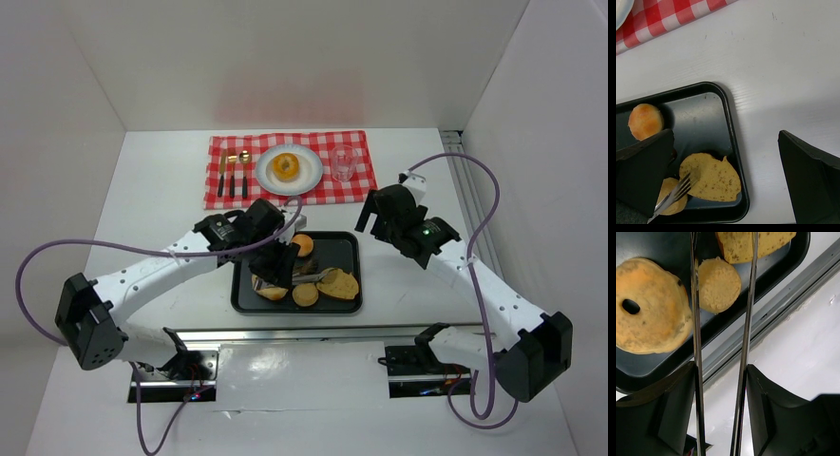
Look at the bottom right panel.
Question: Planning a pinch grasp: is the small round bread at pixel (x=718, y=284) narrower than the 4.5 inches finger gap? Yes or no?
Answer: yes

Question: What's the straight distance from the bagel at pixel (x=643, y=311) over to the small round bread at pixel (x=718, y=284)? No need to be exact. Say it as you would aloud.
Answer: four inches

